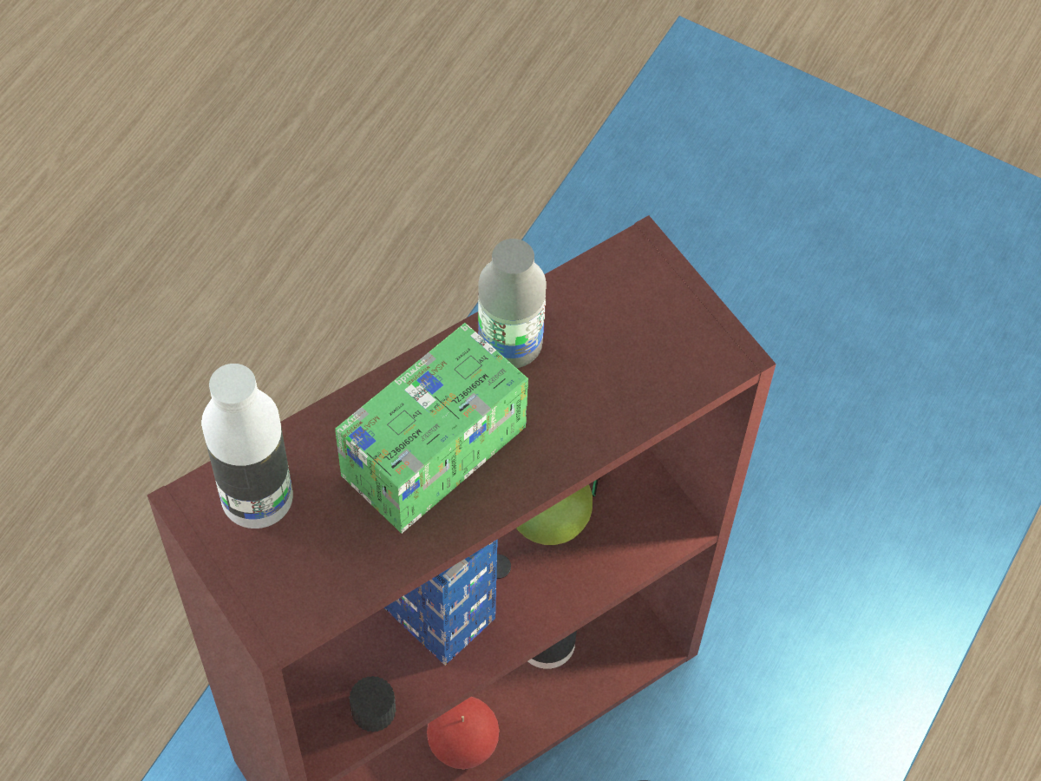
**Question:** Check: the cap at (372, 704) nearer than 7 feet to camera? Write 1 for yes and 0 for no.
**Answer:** 1

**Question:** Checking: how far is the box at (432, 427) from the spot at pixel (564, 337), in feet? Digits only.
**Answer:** 0.6

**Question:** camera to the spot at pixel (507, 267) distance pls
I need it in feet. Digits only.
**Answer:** 4.4

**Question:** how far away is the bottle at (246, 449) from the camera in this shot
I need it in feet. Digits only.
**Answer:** 4.1

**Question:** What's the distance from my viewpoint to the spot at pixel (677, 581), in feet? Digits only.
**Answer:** 6.0

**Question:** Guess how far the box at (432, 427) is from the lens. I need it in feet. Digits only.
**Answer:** 4.3

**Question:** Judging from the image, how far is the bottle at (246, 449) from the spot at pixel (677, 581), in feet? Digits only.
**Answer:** 2.2

